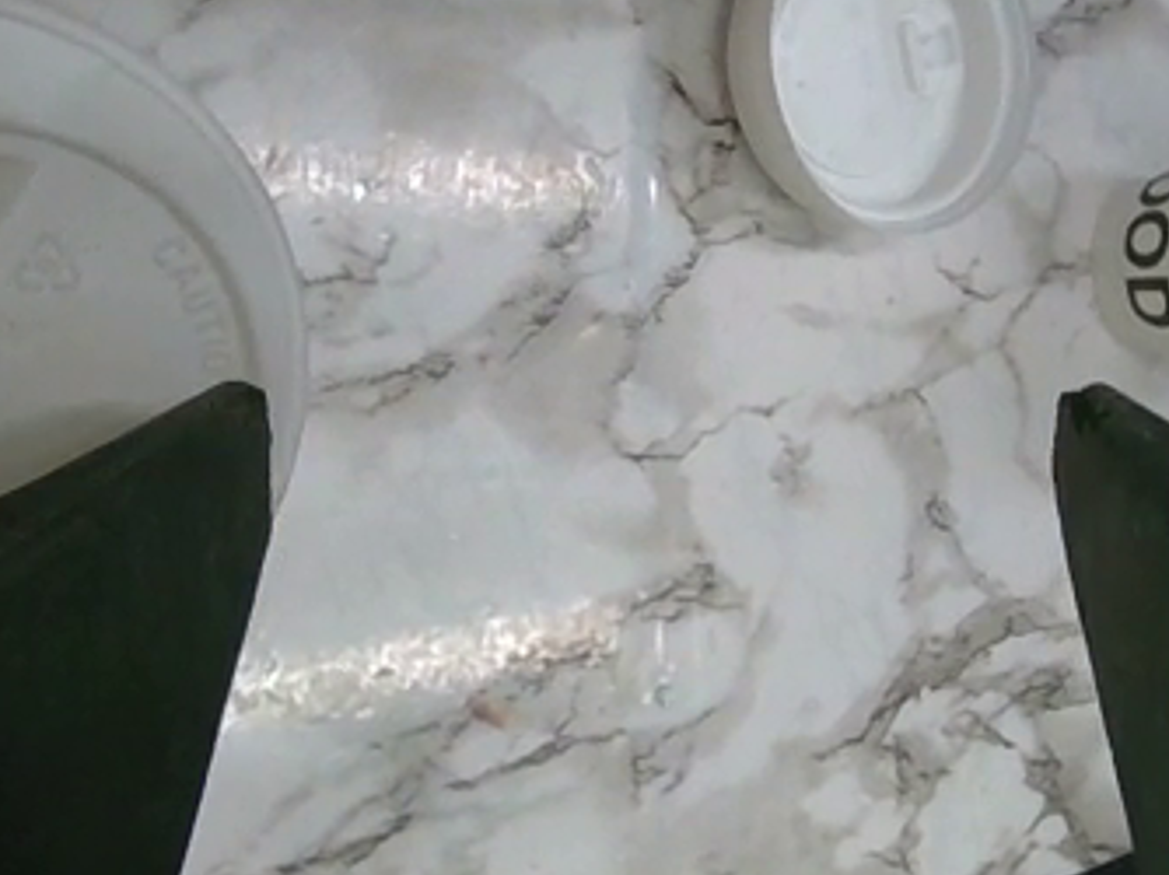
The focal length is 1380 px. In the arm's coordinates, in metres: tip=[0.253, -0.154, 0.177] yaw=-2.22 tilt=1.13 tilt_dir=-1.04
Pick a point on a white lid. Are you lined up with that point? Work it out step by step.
White lid: pixel (876, 47)
Spot straight below the gripper: (178, 412)
Gap right in the picture ≈ 0.171 m
Gap up in the picture ≈ 0.097 m
Picture right, in the arm's axes = (cos(yaw), sin(yaw)) = (cos(-2.22), sin(-2.22)) = (-0.605, -0.797)
Picture up, in the arm's axes = (-sin(yaw), cos(yaw)) = (0.797, -0.605)
Move = gap right · picture right + gap up · picture up = 0.171 · (-0.605, -0.797) + 0.097 · (0.797, -0.605) = (-0.026, -0.195) m
Target = tip + move = (0.253, -0.154) + (-0.026, -0.195) = (0.227, -0.349) m
Length of the move = √((-0.026)² + (-0.195)²) = 0.197 m
Lined up (within 0.02 m)? 0.197 ≥ 0.02, so no
